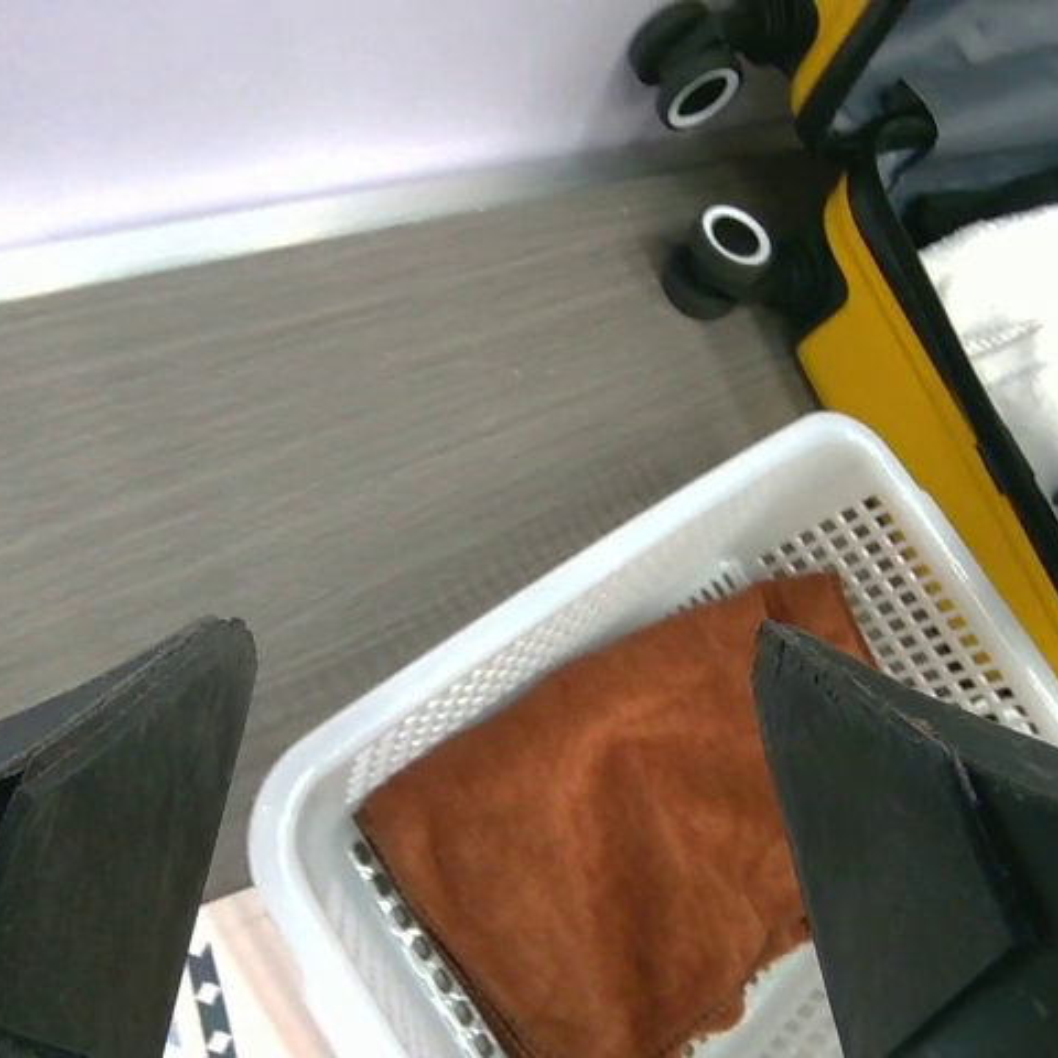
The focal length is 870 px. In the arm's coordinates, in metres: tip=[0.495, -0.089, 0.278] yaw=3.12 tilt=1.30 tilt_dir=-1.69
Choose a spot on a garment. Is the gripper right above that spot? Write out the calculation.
Garment: pixel (585, 847)
Where the gripper would land: (341, 767)
Gap right in the picture ≈ 0.123 m
Gap up in the picture ≈ -0.017 m
Picture right, in the arm's axes = (cos(yaw), sin(yaw)) = (cos(3.12), sin(3.12)) = (-1.000, 0.022)
Picture up, in the arm's axes = (-sin(yaw), cos(yaw)) = (-0.022, -1.000)
Move = gap right × picture right + gap up × picture up = 0.123 × (-1.000, 0.022) + (-0.017) × (-0.022, -1.000) = (-0.123, 0.020) m
New position = tip + move = (0.495, -0.089) + (-0.123, 0.020) = (0.372, -0.069) m
Length of the move = √((-0.123)² + 0.020²) = 0.125 m
Lined up (within 0.02 m)? 0.125 ≥ 0.02, so no
